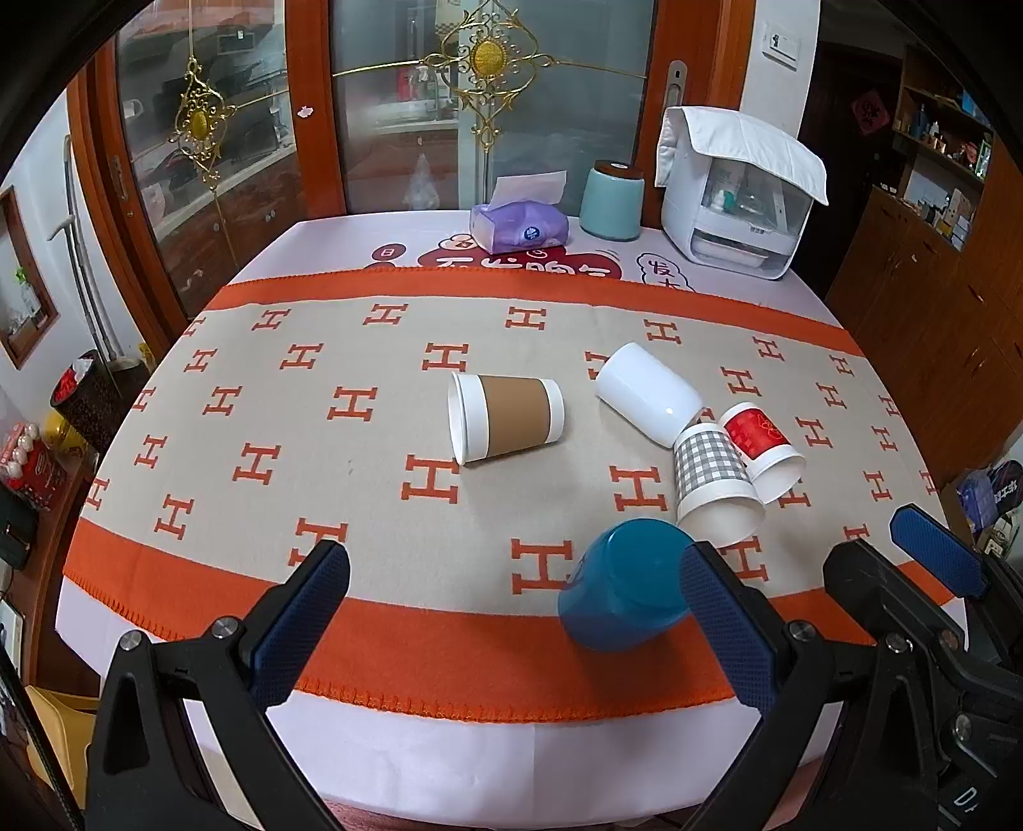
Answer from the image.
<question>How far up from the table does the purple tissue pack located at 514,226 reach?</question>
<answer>I'd say 2.7 inches.</answer>
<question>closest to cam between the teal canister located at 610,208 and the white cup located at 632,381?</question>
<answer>That would be the white cup.</answer>
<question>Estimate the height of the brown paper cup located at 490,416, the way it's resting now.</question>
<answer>Its top is 2.7 inches up.</answer>
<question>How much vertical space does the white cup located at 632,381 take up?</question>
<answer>It's 2.2 inches tall.</answer>
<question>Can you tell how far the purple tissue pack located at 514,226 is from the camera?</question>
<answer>I'd estimate 21.3 inches.</answer>
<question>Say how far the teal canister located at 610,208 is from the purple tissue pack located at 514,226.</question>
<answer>7.4 inches or so.</answer>
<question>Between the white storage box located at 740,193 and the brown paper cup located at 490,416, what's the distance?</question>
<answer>Around 24.0 inches.</answer>
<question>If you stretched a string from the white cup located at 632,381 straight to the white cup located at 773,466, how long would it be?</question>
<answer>Straight line: 6.1 inches.</answer>
